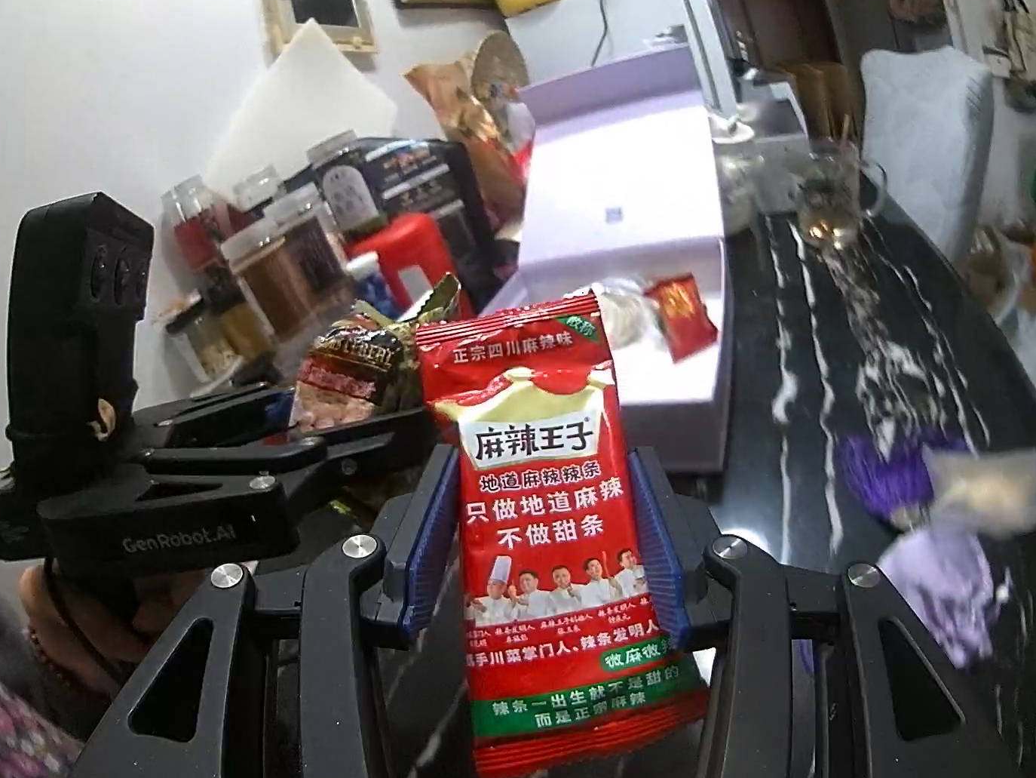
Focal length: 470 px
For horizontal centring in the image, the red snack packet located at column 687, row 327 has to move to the left.
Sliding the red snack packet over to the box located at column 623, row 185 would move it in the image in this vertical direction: up.
